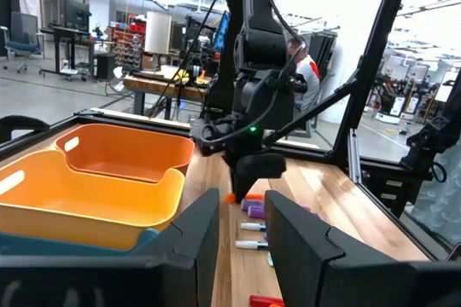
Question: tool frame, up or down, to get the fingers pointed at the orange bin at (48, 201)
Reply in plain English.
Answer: In the gripper's frame, the vertical direction toward the orange bin at (48, 201) is down.

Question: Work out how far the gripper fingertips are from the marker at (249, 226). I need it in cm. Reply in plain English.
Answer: Distance from the claw tips to the marker at (249, 226) is estimated at 35.4 centimeters.

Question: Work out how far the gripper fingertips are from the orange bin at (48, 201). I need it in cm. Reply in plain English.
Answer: Distance from the claw tips to the orange bin at (48, 201) is estimated at 39.6 centimeters.

